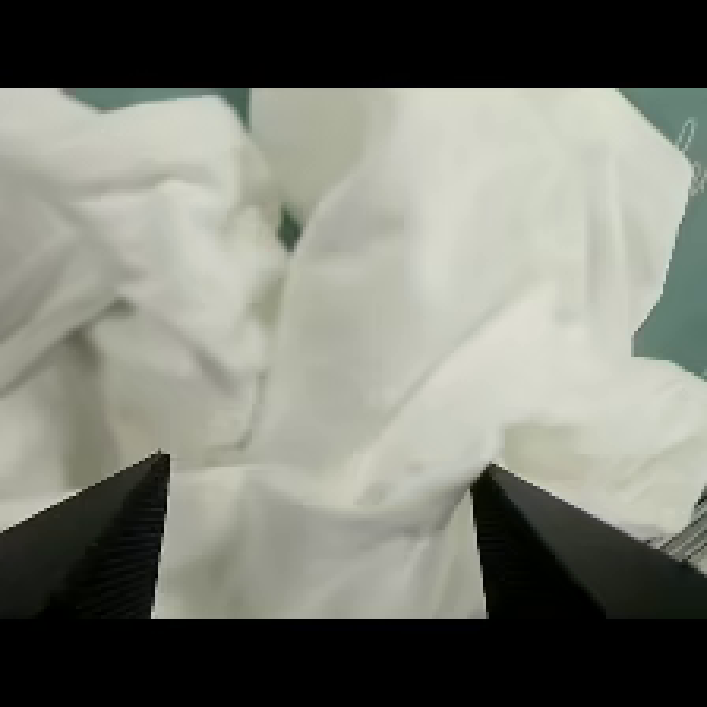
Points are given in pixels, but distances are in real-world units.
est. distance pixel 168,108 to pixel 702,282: 28.4 cm.
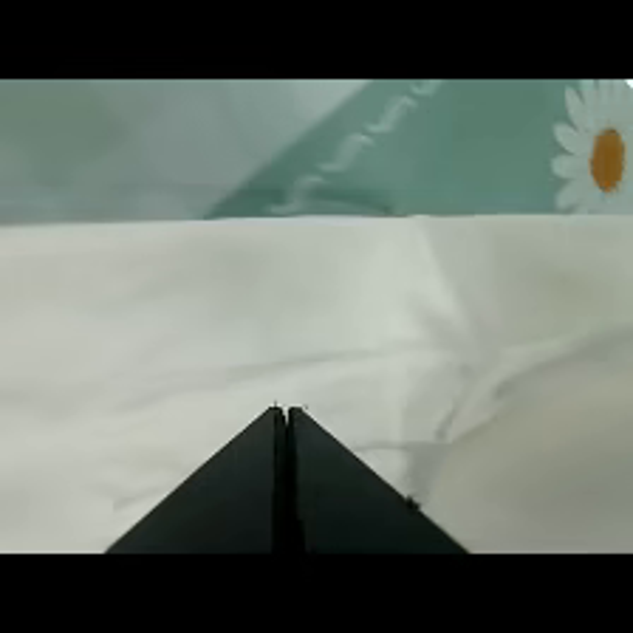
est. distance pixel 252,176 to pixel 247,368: 8.7 cm.
